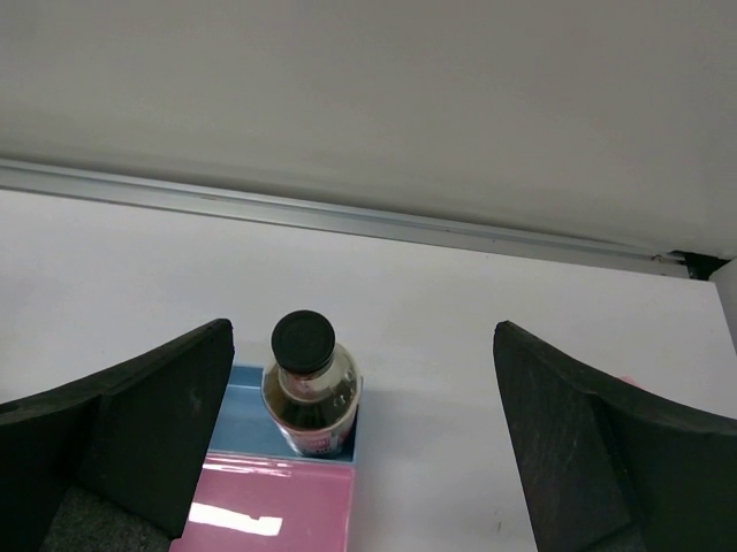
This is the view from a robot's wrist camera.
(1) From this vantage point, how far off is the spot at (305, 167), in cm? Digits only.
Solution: 52.6
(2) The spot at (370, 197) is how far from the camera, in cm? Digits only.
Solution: 56.4
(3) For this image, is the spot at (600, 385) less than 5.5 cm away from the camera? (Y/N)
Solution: N
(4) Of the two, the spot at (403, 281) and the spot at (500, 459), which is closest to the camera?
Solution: spot at (500, 459)
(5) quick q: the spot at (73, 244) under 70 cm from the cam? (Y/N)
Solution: Y
